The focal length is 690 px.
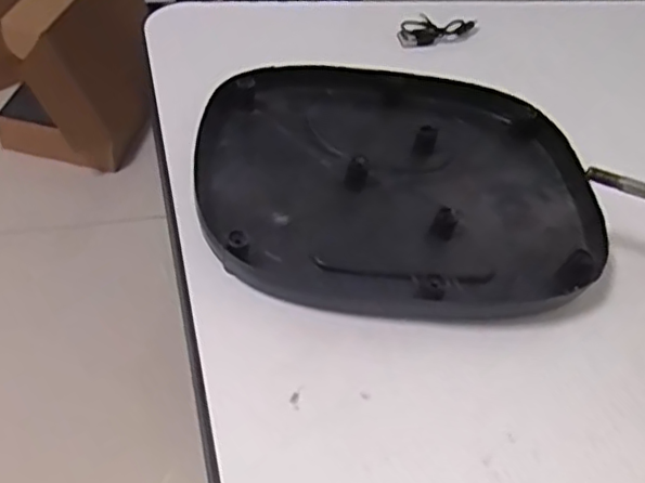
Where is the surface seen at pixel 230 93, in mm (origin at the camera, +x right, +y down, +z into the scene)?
(-56, -90, 421)

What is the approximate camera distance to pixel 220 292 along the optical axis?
33.9cm

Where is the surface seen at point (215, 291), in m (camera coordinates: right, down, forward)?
(-0.053, 0.025, 0.339)

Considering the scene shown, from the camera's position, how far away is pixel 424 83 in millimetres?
465

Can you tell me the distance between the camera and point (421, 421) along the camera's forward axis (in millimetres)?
315

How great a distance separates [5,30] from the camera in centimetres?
120.3

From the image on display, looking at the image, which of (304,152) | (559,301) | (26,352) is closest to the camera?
(559,301)

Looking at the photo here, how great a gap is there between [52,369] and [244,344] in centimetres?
119.5

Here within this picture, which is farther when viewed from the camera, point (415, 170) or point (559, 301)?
point (415, 170)

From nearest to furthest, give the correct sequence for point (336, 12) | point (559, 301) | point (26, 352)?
point (559, 301) < point (336, 12) < point (26, 352)

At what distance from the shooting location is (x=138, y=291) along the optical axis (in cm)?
137.5

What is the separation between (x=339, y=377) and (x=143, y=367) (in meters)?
1.180

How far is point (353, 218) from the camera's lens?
0.379m

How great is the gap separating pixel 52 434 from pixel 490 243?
4.148 feet

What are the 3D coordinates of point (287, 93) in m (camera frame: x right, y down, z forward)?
(-0.022, -0.095, 0.446)

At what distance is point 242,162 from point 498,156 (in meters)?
0.165

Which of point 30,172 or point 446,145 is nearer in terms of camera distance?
point 446,145

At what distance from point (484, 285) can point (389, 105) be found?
0.161 metres

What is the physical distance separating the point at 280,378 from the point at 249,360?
1.6 centimetres

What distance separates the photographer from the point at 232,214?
36.3cm

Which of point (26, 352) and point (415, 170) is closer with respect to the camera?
point (415, 170)

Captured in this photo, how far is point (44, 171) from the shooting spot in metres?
1.381

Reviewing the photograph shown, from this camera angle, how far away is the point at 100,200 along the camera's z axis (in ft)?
4.412
